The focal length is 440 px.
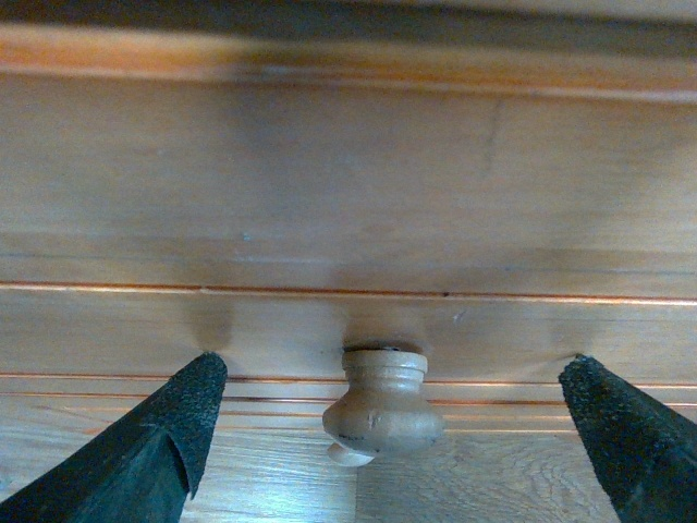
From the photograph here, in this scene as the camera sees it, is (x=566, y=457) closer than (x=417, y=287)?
No

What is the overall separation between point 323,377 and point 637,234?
8.3cm

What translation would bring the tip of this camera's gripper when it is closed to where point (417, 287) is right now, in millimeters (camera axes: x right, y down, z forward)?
(2, -19, -34)

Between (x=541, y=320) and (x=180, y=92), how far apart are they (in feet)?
0.229

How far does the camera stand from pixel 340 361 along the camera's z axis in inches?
4.08

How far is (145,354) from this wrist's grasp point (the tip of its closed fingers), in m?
0.057

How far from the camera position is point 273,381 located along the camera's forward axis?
125 mm

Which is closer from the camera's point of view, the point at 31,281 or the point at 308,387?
the point at 31,281

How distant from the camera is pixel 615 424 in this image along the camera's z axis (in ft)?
0.267

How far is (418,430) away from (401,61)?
6.9 cm

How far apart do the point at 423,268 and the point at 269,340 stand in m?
0.044

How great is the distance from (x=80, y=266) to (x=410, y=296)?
0.050 metres

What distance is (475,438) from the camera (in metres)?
0.390

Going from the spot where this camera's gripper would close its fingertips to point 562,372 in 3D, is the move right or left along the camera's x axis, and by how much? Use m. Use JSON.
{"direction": "right", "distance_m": 0.042}

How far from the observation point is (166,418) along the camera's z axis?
74 mm

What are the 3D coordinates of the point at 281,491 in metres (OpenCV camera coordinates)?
(-0.058, 0.192, 0.367)

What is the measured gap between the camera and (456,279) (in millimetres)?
64

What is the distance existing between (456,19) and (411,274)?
35 mm

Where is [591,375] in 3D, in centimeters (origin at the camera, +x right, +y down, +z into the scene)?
(5.0, 2.2, 8.8)

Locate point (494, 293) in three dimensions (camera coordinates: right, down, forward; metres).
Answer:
(0.023, 0.004, 0.068)

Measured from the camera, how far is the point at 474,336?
87 millimetres

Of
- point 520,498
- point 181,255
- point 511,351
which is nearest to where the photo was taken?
point 181,255

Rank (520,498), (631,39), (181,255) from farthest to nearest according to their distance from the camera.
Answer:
(520,498), (181,255), (631,39)

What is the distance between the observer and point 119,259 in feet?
0.206

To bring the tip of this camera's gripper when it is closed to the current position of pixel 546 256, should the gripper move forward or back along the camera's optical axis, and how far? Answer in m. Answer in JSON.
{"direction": "back", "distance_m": 0.041}

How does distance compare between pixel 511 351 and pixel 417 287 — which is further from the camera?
pixel 511 351

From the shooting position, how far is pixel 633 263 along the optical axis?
0.197 feet
